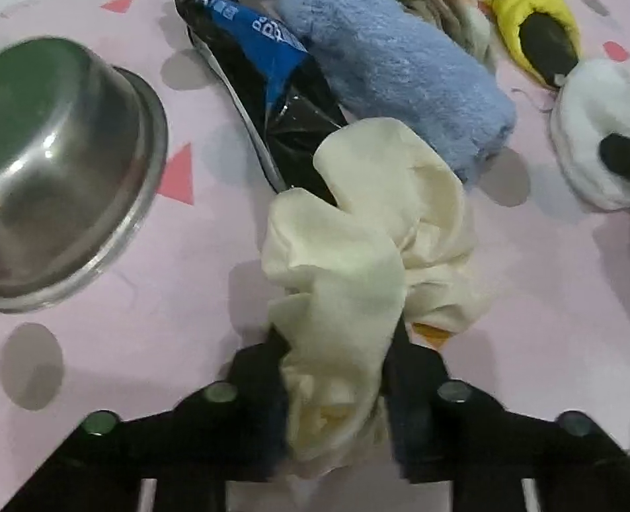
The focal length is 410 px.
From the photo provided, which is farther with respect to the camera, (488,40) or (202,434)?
(488,40)

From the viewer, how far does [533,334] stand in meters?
0.135

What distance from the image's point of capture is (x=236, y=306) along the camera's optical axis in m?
0.134

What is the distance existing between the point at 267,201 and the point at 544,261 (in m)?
0.112

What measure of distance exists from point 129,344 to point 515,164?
0.172 metres

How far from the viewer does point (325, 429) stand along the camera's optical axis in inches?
3.84

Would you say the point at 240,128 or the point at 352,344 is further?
the point at 240,128

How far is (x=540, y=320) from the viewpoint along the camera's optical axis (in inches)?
5.39

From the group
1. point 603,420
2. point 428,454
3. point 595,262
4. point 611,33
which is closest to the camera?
point 428,454

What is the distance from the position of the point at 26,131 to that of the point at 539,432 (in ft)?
0.543

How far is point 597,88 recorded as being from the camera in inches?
6.15

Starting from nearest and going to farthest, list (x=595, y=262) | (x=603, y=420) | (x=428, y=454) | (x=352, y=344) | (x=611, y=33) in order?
(x=428, y=454) < (x=352, y=344) < (x=603, y=420) < (x=595, y=262) < (x=611, y=33)

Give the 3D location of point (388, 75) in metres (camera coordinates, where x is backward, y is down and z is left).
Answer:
(-0.129, -0.062, -0.025)

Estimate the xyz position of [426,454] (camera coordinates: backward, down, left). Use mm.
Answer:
(-68, 38, -20)

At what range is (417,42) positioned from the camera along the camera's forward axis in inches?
4.95

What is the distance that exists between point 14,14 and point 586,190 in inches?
14.52

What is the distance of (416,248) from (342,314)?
0.031m

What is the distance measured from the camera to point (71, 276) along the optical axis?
13.1 centimetres

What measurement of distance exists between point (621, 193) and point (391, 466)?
15.6 centimetres

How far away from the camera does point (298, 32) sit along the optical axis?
143mm

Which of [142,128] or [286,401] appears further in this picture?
[142,128]

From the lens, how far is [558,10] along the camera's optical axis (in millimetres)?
175

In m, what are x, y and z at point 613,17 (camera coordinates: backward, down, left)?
(-0.237, -0.200, -0.258)
